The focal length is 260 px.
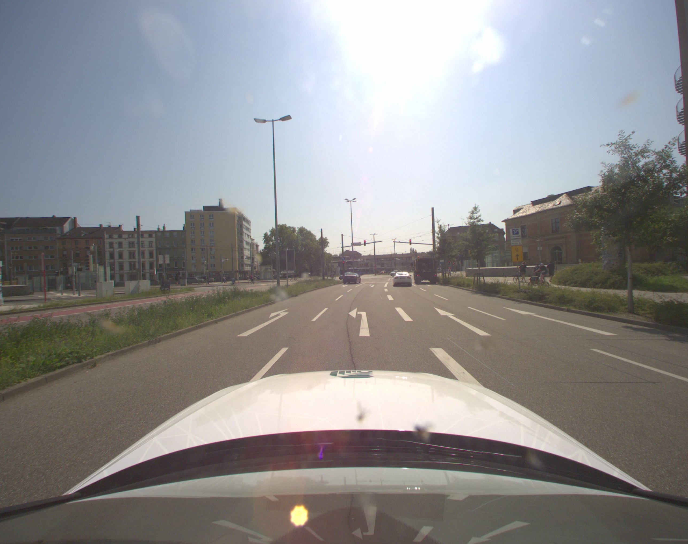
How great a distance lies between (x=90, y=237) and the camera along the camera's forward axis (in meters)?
81.0

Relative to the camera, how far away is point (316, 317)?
889 cm

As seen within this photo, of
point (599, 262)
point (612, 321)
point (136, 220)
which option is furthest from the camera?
point (136, 220)

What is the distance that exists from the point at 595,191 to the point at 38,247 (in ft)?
405

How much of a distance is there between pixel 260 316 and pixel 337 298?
248 inches

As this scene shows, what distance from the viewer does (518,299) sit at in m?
12.6

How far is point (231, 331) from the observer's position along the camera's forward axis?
7033 mm

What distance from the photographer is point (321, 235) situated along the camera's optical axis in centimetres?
3405

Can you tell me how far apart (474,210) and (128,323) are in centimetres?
2092

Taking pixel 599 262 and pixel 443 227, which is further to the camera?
pixel 443 227

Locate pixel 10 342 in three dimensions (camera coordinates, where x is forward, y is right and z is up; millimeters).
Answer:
(4699, -5890, -1225)

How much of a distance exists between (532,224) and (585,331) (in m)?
53.2

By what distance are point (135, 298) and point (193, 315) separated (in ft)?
50.4

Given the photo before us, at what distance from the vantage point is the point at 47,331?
5127mm

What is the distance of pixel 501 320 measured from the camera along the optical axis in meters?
7.88

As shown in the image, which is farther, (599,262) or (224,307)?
(599,262)

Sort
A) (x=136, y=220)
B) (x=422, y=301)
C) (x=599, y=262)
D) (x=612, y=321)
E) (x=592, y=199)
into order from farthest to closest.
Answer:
1. (x=136, y=220)
2. (x=599, y=262)
3. (x=422, y=301)
4. (x=592, y=199)
5. (x=612, y=321)

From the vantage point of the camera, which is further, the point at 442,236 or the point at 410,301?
the point at 442,236

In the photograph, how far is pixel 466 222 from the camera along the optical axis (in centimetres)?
1995

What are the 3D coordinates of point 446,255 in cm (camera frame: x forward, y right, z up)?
(2949, 1163, 189)

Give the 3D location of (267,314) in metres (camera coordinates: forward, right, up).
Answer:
(9.89, -2.87, -1.58)

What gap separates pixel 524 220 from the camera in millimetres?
50379

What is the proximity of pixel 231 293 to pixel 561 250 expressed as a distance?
2090 inches
